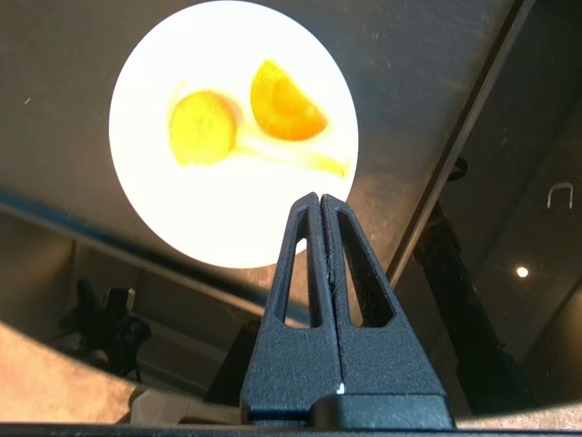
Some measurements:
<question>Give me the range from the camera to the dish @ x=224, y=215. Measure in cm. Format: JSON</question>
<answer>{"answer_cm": 20.9}</answer>
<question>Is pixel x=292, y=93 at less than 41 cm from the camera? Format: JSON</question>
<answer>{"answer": true}</answer>
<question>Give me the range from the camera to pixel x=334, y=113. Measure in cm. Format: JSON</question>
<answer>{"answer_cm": 19.8}</answer>
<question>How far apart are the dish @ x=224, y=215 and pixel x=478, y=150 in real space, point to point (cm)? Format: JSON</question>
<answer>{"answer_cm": 14.2}</answer>
